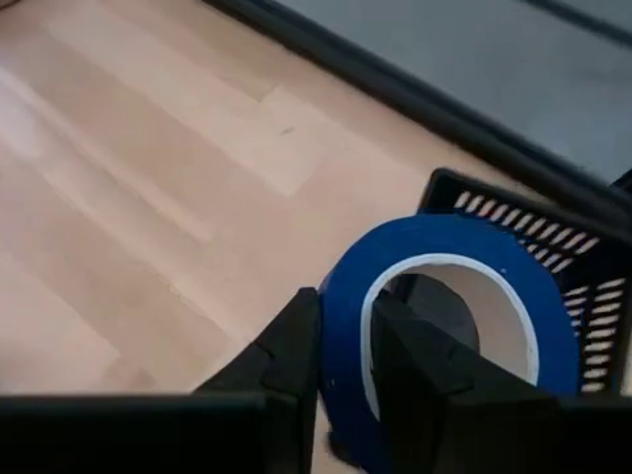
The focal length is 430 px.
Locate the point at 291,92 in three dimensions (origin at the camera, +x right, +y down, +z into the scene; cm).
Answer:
(-1.8, -10.7, 31.5)

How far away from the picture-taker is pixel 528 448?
43mm

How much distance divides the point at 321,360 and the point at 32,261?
0.838ft

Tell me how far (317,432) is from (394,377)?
0.563 feet

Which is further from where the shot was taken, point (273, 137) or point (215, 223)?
point (273, 137)

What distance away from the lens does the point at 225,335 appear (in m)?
0.253

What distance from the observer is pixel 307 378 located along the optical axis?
0.066 metres

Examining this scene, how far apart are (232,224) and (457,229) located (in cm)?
18.8

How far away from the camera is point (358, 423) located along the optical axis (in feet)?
0.304

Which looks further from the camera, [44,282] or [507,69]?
[507,69]

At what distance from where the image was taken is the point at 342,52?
0.307 m

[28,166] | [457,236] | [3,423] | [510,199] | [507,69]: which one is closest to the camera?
[3,423]

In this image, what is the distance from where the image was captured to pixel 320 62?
1.045 ft

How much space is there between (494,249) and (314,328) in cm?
6.0

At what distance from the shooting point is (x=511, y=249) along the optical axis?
0.383ft

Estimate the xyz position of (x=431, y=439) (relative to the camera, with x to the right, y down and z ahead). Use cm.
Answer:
(1.8, 3.1, 6.7)

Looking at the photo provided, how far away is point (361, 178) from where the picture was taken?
29.0 centimetres
